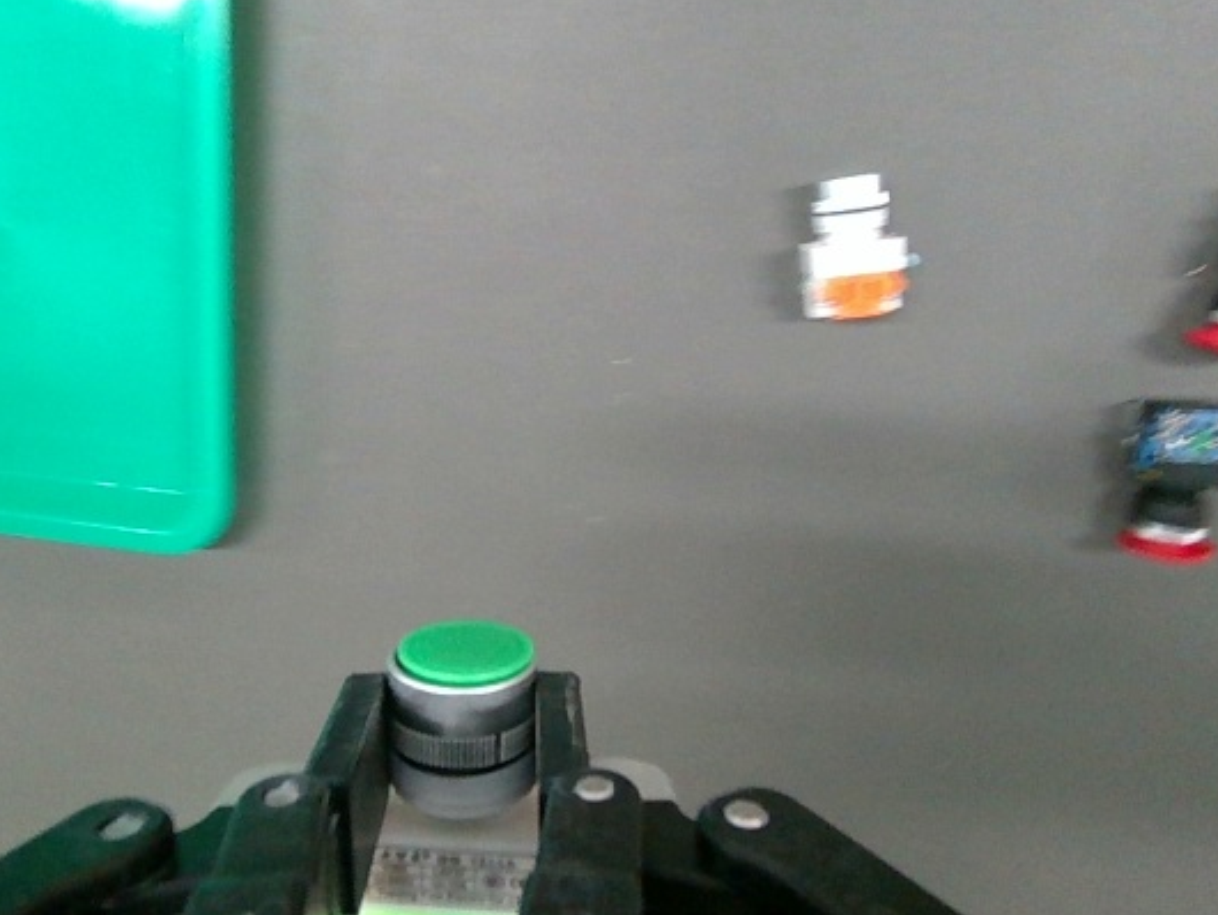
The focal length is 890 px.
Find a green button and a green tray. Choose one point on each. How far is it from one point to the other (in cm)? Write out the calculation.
Green button: pixel (453, 654), depth ≈ 15.9 cm
Green tray: pixel (3, 56), depth ≈ 43.5 cm
Offset across the image ≈ 33.0 cm
Depth offset = 43.5 - 15.9 = 27.6 cm
Distance = sqrt(offset across the image^2 + depth offset^2) = sqrt(33.0^2 + 27.6^2) = 43.0 cm
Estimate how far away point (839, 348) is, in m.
0.439
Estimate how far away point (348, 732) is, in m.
0.138
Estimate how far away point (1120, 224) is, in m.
0.410
